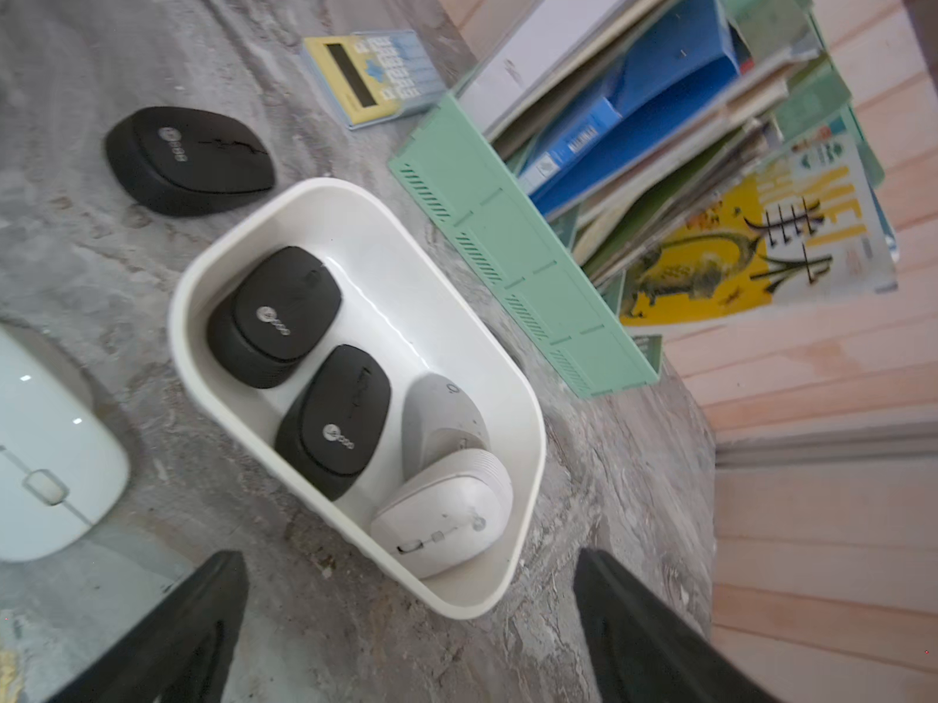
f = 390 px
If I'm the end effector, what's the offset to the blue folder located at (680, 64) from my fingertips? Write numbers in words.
Eighteen centimetres right / thirteen centimetres up / twenty-six centimetres forward.
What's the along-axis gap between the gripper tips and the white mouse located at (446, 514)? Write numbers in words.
Eleven centimetres.
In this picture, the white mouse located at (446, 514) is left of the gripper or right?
Right.
